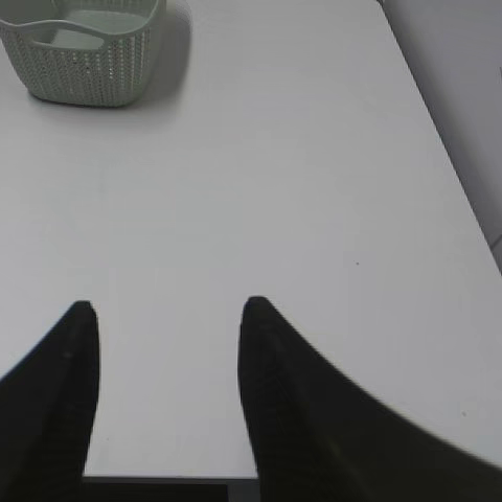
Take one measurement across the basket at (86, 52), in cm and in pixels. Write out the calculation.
Physical size ≈ 13.6 cm
Edges: (7, 53), (157, 53)
Apparent size = 157 − 7 = 150 px
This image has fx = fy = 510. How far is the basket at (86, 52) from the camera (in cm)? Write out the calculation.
Distance = focal length × physical size / apparent size = 510 × 13.6 / 150 = 46.2 cm
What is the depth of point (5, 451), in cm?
6.4
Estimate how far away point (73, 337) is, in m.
0.097
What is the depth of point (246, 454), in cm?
31.8
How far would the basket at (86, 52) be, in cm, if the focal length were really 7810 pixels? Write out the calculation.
Distance = focal length × physical size / apparent size = 7810 × 13.6 / 150 = 708.1 cm
